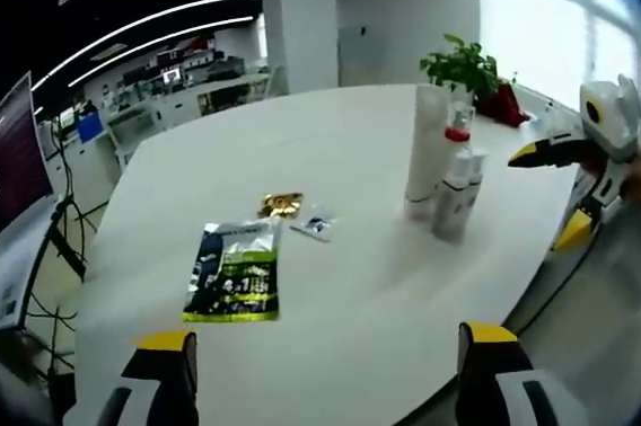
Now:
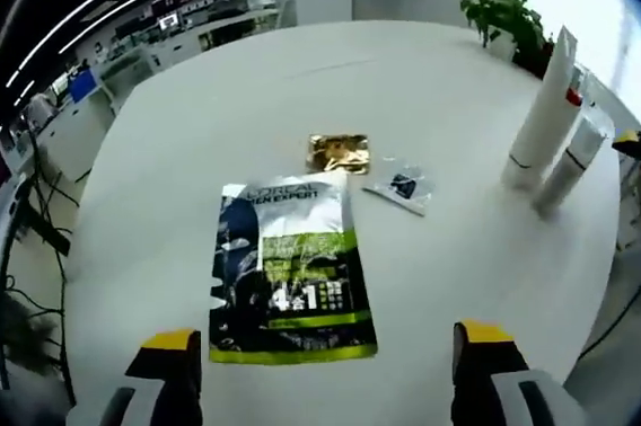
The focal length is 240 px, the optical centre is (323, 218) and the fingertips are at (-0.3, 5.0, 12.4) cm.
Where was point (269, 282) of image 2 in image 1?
[224, 277]
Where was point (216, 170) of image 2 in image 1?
[200, 213]
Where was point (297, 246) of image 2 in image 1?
[243, 259]
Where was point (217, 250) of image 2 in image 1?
[196, 263]
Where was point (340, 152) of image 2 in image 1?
[281, 205]
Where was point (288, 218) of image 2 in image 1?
[240, 243]
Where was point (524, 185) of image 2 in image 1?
[419, 215]
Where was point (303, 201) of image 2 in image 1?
[251, 234]
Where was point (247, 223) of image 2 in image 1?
[216, 247]
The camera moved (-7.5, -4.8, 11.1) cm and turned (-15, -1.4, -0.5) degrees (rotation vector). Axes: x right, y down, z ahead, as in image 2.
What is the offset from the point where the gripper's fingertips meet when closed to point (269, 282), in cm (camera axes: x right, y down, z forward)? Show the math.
In image 1: (224, 277)
Lens distortion: too large to triangulate
Estimated depth ≈ 16.9 cm
Right of the camera ≈ -4.0 cm
Down from the camera ≈ 4.7 cm
From the fingertips = (right, down, depth) − fingertips = (-4.0, 4.7, 16.9) − (-0.3, 5.0, 12.4) = (-3.7, -0.3, 4.5) cm
Between the fingers? no
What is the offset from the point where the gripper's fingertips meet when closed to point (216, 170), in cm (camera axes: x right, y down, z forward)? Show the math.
In image 1: (200, 213)
Lens distortion: too large to triangulate
Estimated depth ≈ 24.6 cm
Right of the camera ≈ -12.0 cm
Down from the camera ≈ -5.4 cm
From the fingertips = (right, down, depth) − fingertips = (-12.0, -5.4, 24.6) − (-0.3, 5.0, 12.4) = (-11.7, -10.4, 12.2) cm
Between the fingers? no
